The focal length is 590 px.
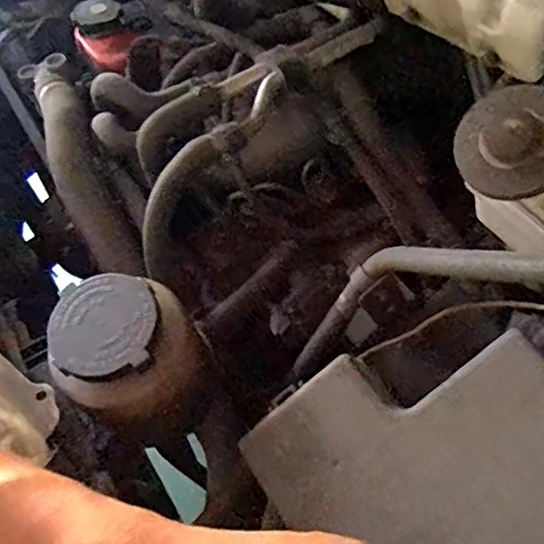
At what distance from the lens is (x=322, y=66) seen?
1.822ft

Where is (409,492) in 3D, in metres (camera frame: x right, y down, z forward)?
(0.073, 0.117, 0.319)

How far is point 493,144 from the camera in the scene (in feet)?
0.977

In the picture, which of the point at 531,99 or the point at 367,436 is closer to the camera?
the point at 531,99

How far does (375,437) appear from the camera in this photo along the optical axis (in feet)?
1.096

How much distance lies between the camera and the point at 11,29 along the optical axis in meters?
0.744

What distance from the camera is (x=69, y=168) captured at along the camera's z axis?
2.002 ft

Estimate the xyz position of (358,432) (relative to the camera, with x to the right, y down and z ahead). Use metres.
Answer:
(0.048, 0.090, 0.338)

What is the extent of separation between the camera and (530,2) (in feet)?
0.997

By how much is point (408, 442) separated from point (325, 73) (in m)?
0.368

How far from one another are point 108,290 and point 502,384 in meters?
0.230

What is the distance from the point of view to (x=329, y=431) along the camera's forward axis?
13.45 inches

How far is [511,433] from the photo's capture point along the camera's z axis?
31.0 centimetres

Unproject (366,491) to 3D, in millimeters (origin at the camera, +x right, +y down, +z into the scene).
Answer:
(51, 119, 326)

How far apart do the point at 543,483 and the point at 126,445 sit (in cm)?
29.0

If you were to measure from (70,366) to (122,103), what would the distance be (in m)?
0.338

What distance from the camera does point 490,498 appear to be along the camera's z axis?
0.304m

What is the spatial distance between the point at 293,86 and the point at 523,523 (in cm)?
40.1

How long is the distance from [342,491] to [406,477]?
3.5 centimetres
